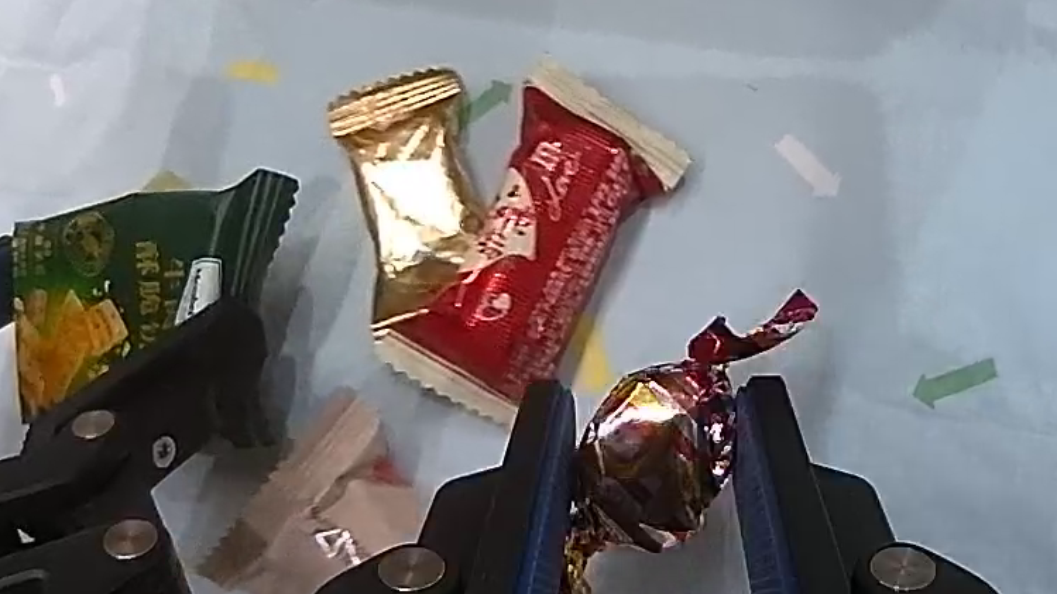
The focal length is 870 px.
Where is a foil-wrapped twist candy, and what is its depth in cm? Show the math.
Position in the image: (658, 456)
Endpoints: (586, 422), (719, 493)
Apparent span = sqrt((719 - 586)**2 + (493 - 422)**2) = 151 px
True span ~ 2.0 cm
Depth = focal length * true span / apparent span = 870 * 2.0 / 151 = 11.5 cm
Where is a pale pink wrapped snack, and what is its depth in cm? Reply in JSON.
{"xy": [323, 505], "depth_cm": 13.3}
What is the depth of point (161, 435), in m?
0.11
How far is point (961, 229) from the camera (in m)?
0.16
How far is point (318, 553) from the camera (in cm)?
12.8
